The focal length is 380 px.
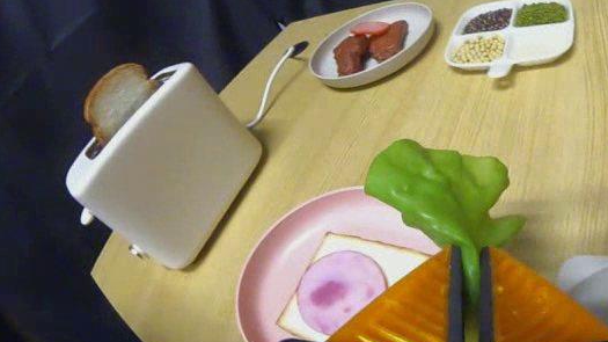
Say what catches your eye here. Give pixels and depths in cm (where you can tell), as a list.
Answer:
- pink plate (277, 256): 33.9 cm
- toaster (168, 174): 39.8 cm
- bread slice (116, 99)

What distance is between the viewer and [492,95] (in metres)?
0.336

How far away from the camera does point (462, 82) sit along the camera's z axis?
374 millimetres

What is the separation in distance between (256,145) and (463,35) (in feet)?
1.018

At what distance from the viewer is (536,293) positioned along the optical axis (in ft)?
0.322

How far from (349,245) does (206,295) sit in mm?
216

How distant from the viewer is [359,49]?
51.6 cm

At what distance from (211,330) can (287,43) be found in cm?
65.6

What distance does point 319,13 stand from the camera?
1.072 m

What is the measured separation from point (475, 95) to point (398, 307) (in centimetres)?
31.6

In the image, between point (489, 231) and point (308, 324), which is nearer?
point (489, 231)

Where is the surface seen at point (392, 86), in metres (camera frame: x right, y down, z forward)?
(0.106, -0.119, 0.447)

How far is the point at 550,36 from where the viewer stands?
1.048 ft

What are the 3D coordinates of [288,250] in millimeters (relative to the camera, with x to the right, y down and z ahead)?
(-18, 81, 340)

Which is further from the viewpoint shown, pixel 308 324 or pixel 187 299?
pixel 187 299

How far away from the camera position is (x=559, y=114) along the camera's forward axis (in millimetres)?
270

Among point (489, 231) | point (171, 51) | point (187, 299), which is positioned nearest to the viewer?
point (489, 231)

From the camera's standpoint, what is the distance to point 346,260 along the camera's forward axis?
267 mm
